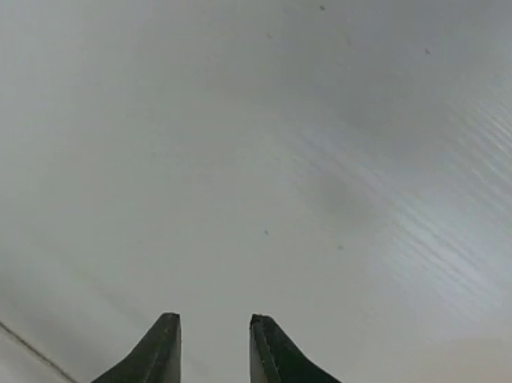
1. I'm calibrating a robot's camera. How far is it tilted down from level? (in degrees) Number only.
59
